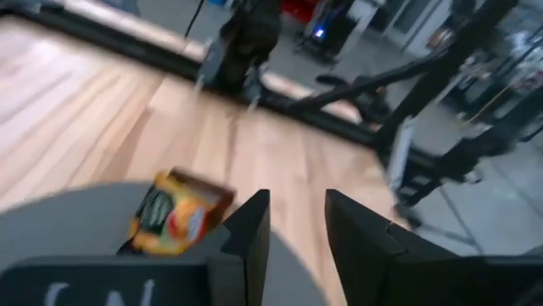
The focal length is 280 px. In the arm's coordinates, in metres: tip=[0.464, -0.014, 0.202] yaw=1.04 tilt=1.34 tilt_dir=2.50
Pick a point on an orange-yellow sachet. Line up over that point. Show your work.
Orange-yellow sachet: at (174, 215)
Where the gripper would land: below the picture
Gap right in the picture ~ -0.048 m
Gap up in the picture ~ 0.094 m
Picture right, in the arm's axes = (cos(yaw), sin(yaw)) = (cos(1.04), sin(1.04)) = (0.506, 0.862)
Picture up, in the arm's axes = (-sin(yaw), cos(yaw)) = (-0.862, 0.506)
Move = gap right * picture right + gap up * picture up = -0.048 * (0.506, 0.862) + 0.094 * (-0.862, 0.506) = (-0.105, 0.006) m
Target = tip + move = (0.464, -0.014) + (-0.105, 0.006) = (0.359, -0.008) m
Length of the move = sqrt((-0.105)**2 + 0.006**2) = 0.105 m
Lined up to begin with (within 0.02 m)? 0.105 >= 0.02, so no
